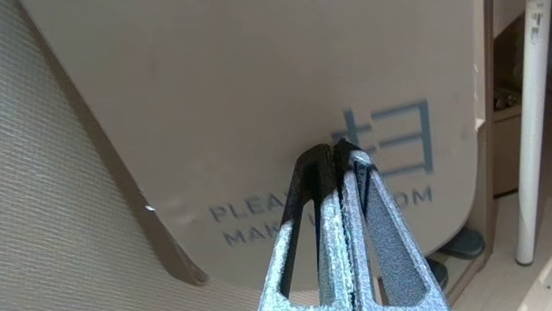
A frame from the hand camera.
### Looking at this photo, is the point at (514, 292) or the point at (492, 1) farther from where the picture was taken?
the point at (514, 292)

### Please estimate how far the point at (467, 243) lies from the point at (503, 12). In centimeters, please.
53.1 centimeters

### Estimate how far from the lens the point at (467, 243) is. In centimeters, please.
112.4 centimeters

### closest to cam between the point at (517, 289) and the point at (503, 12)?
the point at (503, 12)

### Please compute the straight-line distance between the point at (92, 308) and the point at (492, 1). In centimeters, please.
83.3 centimeters

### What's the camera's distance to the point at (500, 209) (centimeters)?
129.5 centimeters

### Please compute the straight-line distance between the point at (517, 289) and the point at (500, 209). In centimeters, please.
26.4 centimeters

